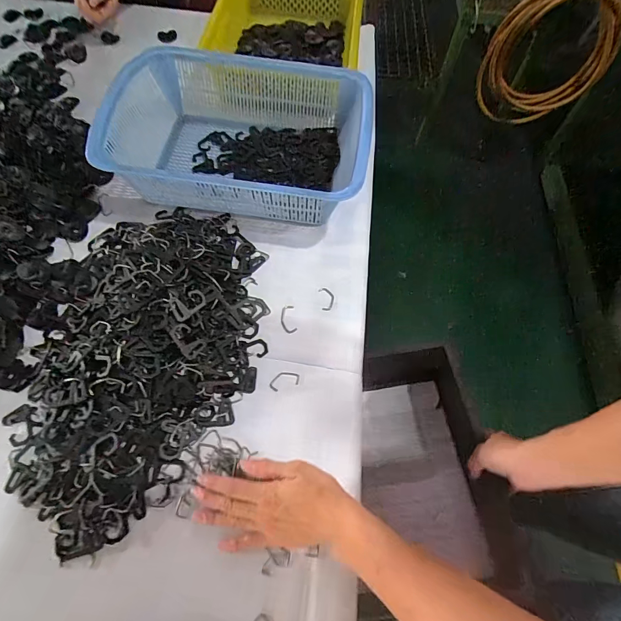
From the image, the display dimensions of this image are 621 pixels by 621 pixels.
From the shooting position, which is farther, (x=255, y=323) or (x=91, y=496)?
(x=255, y=323)

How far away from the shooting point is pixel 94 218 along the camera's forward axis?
52.9 centimetres

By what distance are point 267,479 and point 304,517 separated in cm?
5.1

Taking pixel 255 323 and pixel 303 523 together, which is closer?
pixel 303 523

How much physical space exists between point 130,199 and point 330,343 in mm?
367

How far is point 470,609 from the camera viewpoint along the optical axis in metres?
0.26

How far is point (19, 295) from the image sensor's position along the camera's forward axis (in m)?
0.46

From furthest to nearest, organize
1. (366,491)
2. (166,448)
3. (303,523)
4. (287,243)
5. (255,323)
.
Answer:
1. (366,491)
2. (287,243)
3. (255,323)
4. (166,448)
5. (303,523)

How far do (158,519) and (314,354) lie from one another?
0.24m

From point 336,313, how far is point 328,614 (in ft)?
1.06

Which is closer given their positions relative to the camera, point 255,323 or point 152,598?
point 152,598

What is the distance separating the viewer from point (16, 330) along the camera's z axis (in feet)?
1.46

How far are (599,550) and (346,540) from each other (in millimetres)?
496

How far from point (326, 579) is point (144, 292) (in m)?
0.37

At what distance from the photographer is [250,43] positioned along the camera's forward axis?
719mm

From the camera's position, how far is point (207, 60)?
0.55m

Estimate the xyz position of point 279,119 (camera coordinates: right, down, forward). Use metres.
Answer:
(-0.054, -0.331, 0.630)

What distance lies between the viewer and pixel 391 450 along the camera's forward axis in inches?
24.51

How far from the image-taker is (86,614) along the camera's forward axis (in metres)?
0.34

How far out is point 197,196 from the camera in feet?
1.69

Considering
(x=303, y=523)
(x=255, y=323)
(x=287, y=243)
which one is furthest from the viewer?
(x=287, y=243)

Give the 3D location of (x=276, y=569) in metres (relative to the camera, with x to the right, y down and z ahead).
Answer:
(-0.034, 0.260, 0.366)

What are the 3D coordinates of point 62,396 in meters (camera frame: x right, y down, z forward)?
(-0.264, 0.092, 0.387)
